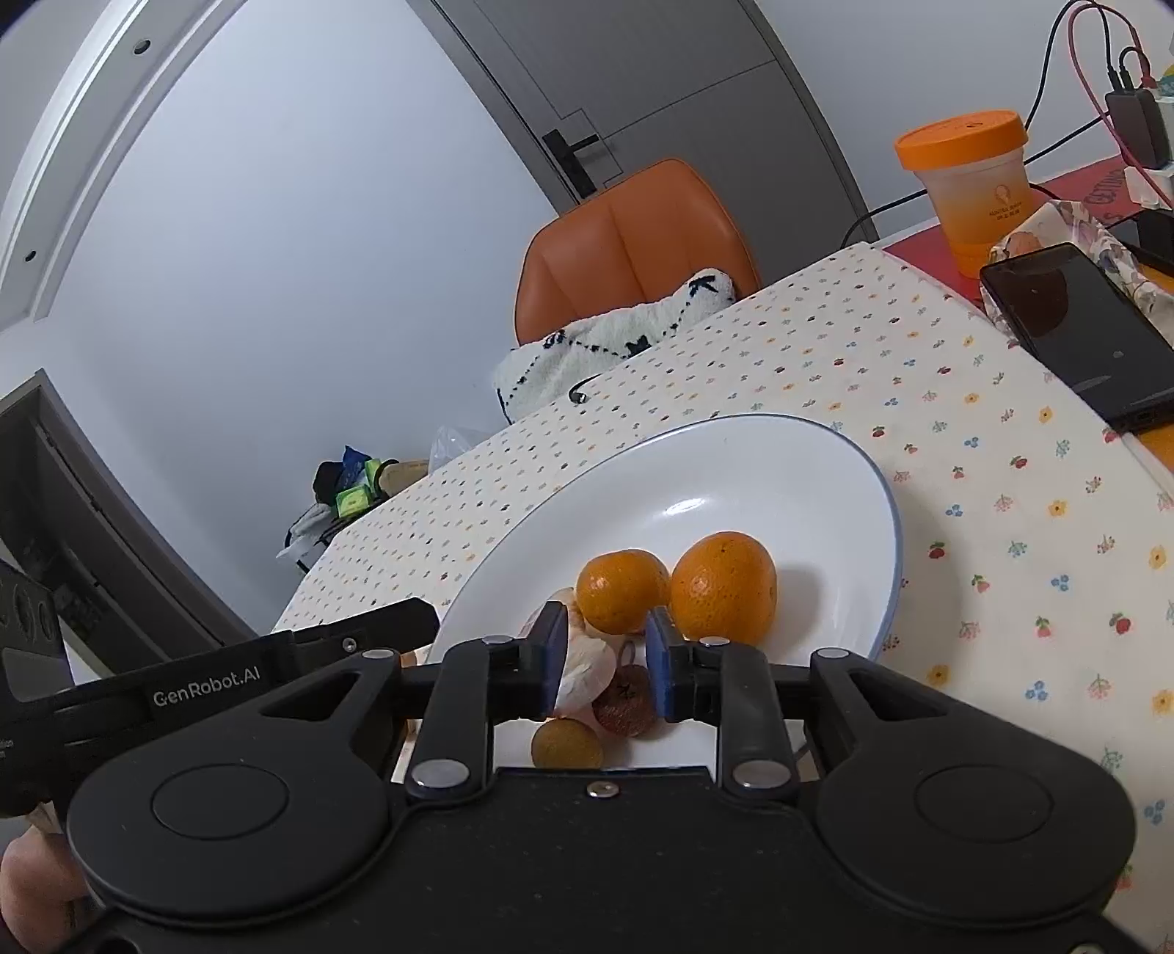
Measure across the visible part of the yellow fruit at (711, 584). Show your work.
Real size ~ 3.6 cm
Edge pixels: (670, 581), (776, 590)
Apparent size = sqrt((776 - 670)**2 + (590 - 581)**2) = 106 px
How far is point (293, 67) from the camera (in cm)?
119.9
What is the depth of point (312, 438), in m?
1.945
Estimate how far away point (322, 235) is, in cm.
153.8
